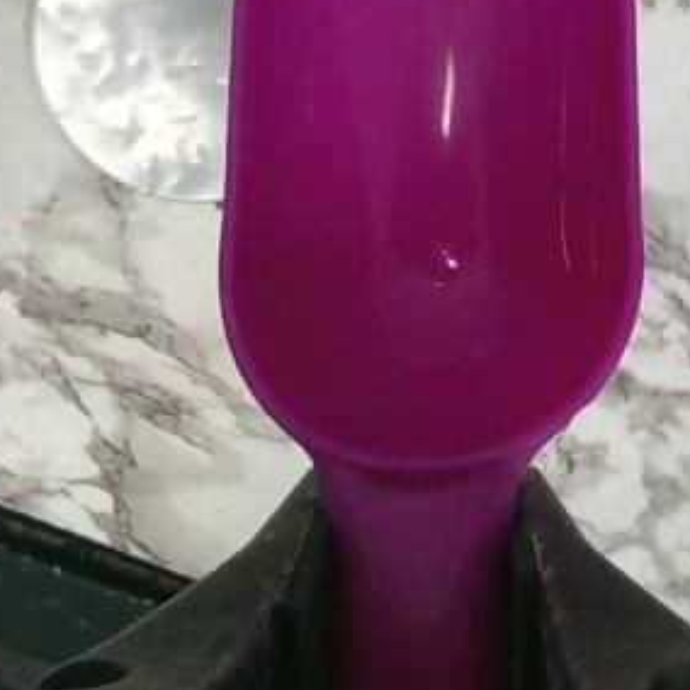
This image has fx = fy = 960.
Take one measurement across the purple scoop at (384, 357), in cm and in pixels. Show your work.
Physical size ≈ 5.0 cm
Endpoints: (236, 357), (615, 357)
Size in the image = 615 − 236 = 379 px
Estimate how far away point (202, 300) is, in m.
0.311
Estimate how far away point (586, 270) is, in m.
0.133
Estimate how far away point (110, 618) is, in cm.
37.0
